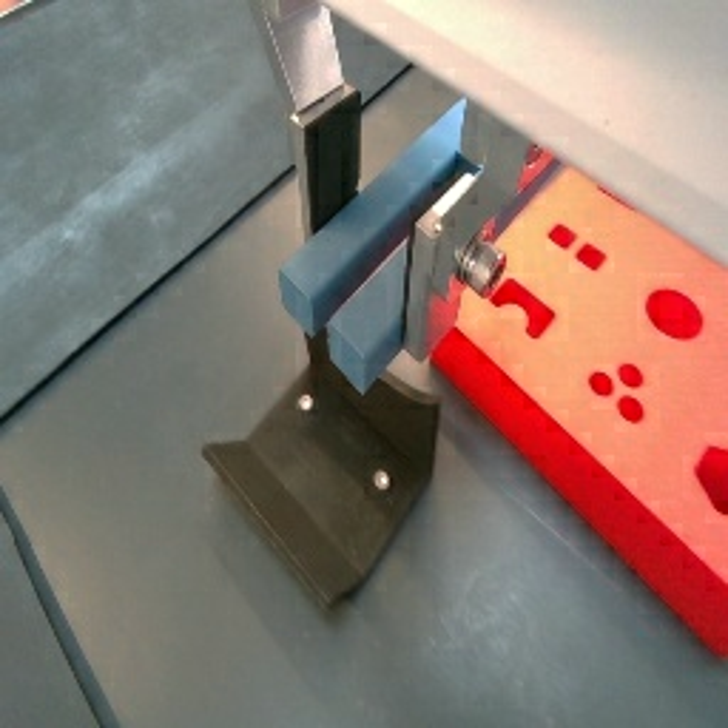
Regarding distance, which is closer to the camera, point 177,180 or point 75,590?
point 75,590

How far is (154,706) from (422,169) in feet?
0.900

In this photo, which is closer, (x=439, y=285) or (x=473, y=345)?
(x=439, y=285)

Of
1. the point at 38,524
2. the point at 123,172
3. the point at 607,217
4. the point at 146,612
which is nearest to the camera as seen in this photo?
the point at 146,612

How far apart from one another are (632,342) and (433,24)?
28.3 centimetres

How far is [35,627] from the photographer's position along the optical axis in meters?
0.277

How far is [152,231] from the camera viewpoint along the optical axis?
16.64 inches

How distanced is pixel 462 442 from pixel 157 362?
261mm

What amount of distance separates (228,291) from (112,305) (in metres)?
0.105

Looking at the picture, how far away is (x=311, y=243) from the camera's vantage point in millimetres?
140

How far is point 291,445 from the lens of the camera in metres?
0.330

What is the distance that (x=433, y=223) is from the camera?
0.107m

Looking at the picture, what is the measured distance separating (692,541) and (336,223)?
0.766ft

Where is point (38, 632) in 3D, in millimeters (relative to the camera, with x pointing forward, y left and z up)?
(275, 198, -126)

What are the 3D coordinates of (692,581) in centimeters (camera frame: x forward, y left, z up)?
(24.3, -18.6, -9.0)

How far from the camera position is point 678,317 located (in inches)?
12.57

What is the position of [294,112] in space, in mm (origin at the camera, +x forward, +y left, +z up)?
(126, 17, 54)

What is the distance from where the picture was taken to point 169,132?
1.424 ft

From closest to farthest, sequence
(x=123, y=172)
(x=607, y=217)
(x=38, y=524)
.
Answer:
(x=38, y=524), (x=607, y=217), (x=123, y=172)

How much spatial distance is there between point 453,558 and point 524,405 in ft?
0.294

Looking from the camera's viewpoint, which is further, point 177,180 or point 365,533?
point 177,180

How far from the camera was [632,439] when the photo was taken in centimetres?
26.5

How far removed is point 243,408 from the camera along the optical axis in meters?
0.358
